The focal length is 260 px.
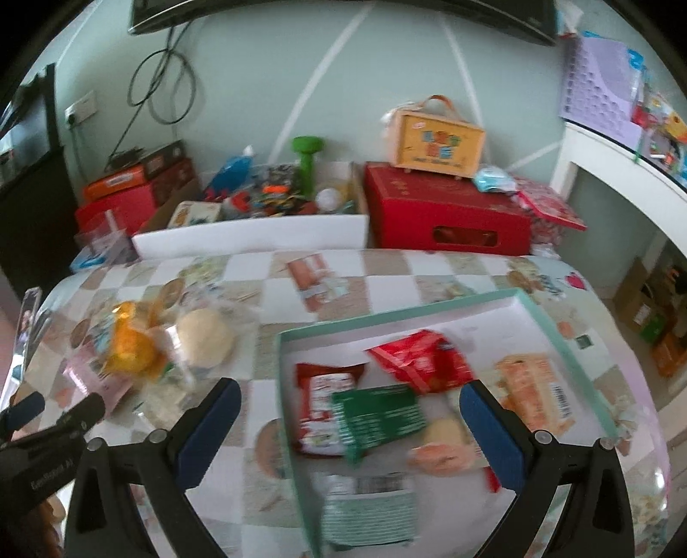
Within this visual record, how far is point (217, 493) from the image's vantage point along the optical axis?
0.15 meters

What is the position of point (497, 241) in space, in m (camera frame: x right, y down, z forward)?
(0.296, -0.121, 0.453)

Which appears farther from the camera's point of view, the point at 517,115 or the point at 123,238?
the point at 517,115

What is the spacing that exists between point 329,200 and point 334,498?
415 millimetres

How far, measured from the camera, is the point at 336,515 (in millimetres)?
126

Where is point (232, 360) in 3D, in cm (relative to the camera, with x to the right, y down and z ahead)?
(-11.3, 5.6, 23.7)

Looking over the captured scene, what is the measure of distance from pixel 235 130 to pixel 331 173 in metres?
0.27

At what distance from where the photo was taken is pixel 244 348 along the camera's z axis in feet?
0.81

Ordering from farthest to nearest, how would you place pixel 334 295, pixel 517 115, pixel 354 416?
pixel 517 115
pixel 334 295
pixel 354 416

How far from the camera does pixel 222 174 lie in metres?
0.50

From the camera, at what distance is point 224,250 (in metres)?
0.37

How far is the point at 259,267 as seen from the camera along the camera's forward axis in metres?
0.33

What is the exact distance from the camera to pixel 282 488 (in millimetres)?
159

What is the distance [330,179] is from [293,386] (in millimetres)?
537

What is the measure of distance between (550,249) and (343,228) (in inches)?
20.36

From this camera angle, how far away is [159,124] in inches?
16.76

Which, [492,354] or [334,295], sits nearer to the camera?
[492,354]
